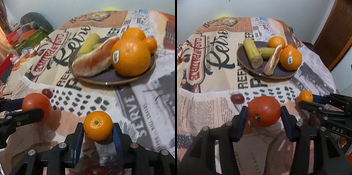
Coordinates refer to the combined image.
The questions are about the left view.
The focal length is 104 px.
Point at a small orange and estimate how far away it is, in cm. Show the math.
Pixel: (98, 125)
Opposite edges: (98, 110), (98, 141)
Span in pixels = 141 - 110 = 31 px
True span ≈ 3.3 cm
Depth = focal length * true span / span in pixels = 104 * 3.3 / 31 = 11.1 cm
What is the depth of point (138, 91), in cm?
15.9
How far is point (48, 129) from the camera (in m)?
0.155
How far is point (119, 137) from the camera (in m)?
0.090
